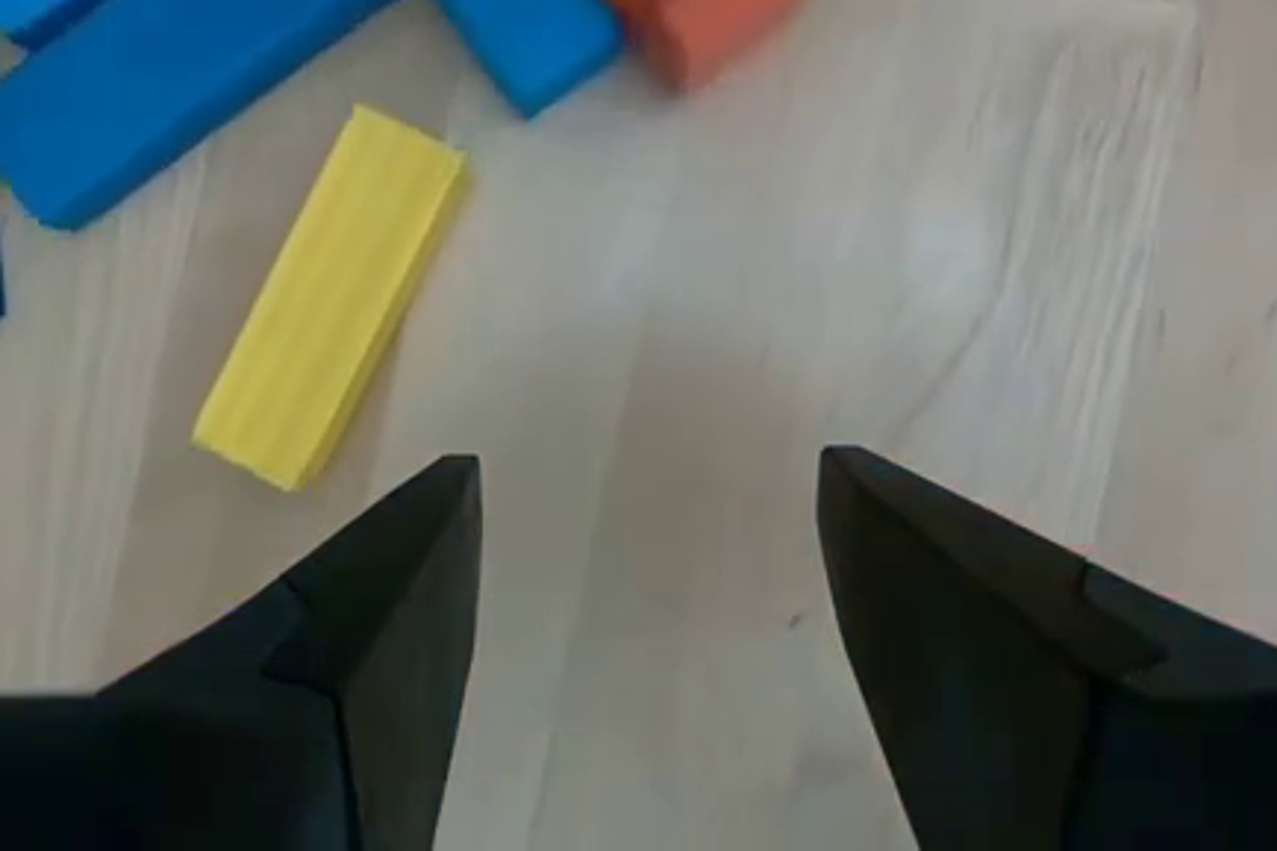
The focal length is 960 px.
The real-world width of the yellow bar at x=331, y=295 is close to 2.6 cm.
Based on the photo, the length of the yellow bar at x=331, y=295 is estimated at 7.2 cm.
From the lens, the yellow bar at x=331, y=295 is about 18.0 cm away.
